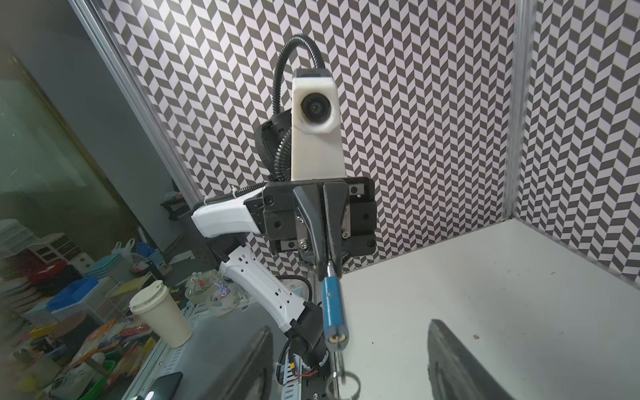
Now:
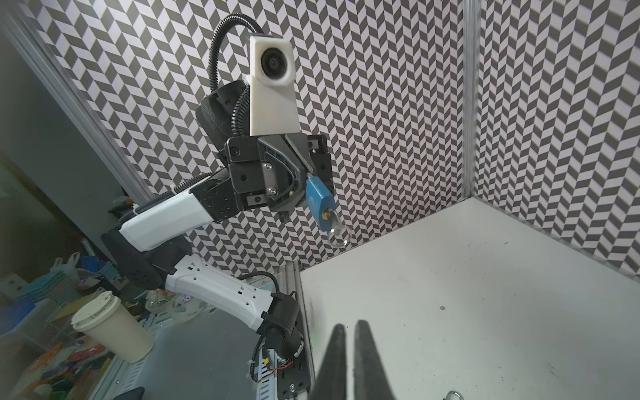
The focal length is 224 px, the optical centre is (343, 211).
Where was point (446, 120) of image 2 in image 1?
[489, 136]
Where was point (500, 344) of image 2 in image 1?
[542, 385]
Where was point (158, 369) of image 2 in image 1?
[194, 357]
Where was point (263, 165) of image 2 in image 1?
moved
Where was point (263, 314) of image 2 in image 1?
[292, 321]
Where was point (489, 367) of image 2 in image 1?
out of view
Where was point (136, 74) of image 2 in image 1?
[198, 90]
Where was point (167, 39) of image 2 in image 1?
[226, 60]
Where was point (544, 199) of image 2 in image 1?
[602, 228]
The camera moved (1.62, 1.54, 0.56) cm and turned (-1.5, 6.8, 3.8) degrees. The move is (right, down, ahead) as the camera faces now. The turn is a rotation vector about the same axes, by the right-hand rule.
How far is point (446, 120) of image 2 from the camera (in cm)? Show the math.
In image 1: (489, 136)
Lens distortion: small
Corrected for the turn = (489, 136) rotated by (1.5, -6.8, -3.8) degrees = (450, 126)
Shift in y = 126 - 120 = 6 px, too small to triangulate
Depth by eye: about 74.2 cm
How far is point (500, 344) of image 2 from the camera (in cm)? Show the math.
In image 1: (542, 385)
Lens distortion: small, but non-square pixels can throw off triangulation
Depth by eye: about 44.3 cm
